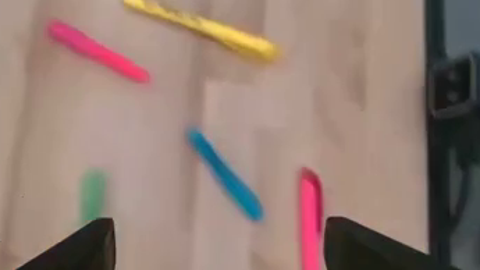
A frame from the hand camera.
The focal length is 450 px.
1. Gust hitting the pink marker at pixel (66, 34) on its outward-facing side: would it move right or left in the photo?
Options: left | right
right
2. In Hebrew reading order, which of the pink marker at pixel (66, 34) or the yellow marker at pixel (240, 41) would be read first?
Options: the yellow marker | the pink marker
the yellow marker
